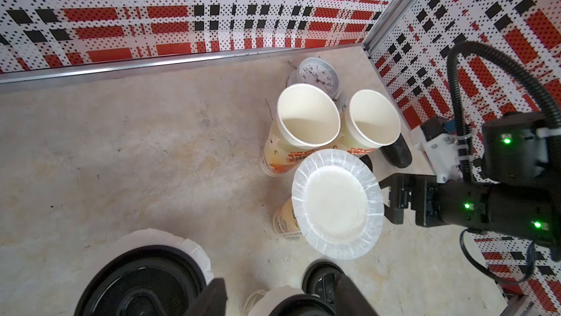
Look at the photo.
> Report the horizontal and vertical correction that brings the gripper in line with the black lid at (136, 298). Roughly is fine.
left by 10 centimeters, down by 6 centimeters
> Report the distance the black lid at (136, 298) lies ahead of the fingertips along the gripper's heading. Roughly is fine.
~4 centimeters
